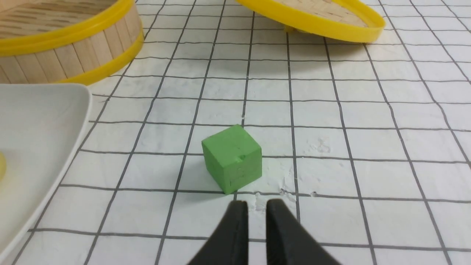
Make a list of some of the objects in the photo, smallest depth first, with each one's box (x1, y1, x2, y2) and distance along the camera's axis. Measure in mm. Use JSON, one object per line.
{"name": "green cube", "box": [202, 125, 262, 194], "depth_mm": 242}
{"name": "white bowl", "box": [0, 84, 92, 264], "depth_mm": 316}
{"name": "round wooden basket", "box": [0, 0, 144, 85], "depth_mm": 352}
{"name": "yellow tray", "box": [237, 0, 385, 43], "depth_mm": 456}

